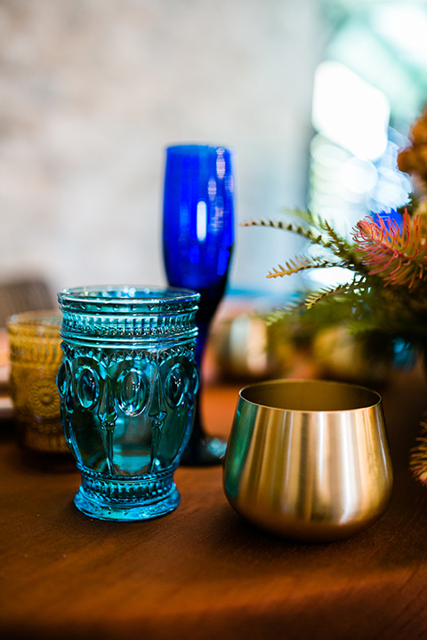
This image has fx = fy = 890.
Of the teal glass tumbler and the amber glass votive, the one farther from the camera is the amber glass votive.
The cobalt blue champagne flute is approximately 4.4 cm in width.
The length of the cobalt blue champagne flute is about 22.2 cm.
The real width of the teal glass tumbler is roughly 7.5 cm.
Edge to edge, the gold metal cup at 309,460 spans 8.9 cm.
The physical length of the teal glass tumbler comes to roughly 13.1 cm.
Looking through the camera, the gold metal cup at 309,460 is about 46.3 cm away.
